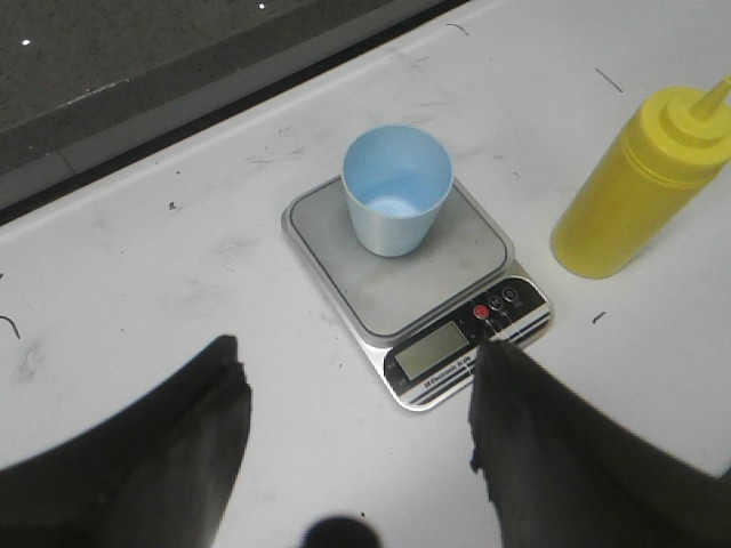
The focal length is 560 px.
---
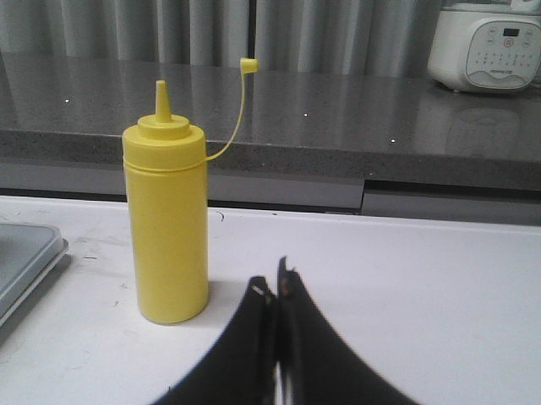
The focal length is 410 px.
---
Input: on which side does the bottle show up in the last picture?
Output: left
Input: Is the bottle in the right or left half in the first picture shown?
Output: right
